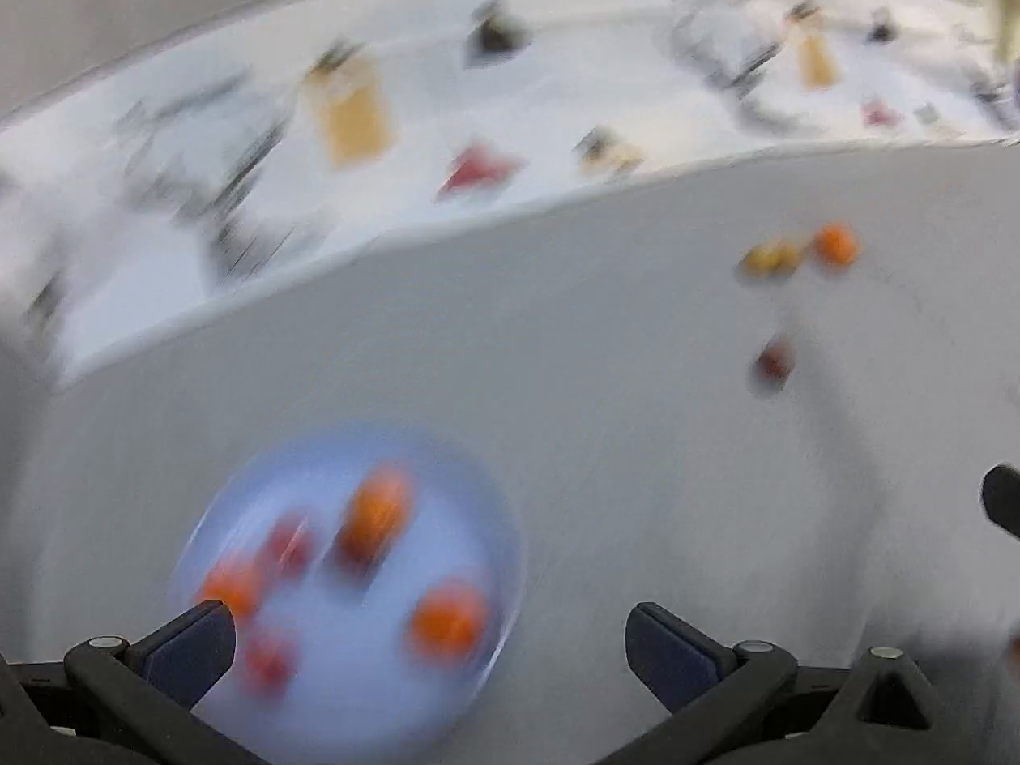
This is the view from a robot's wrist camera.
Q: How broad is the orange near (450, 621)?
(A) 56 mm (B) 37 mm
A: (B) 37 mm
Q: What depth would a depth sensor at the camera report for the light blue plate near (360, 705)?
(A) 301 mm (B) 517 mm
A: (A) 301 mm
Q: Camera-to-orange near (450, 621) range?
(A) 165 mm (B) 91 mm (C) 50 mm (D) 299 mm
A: (D) 299 mm
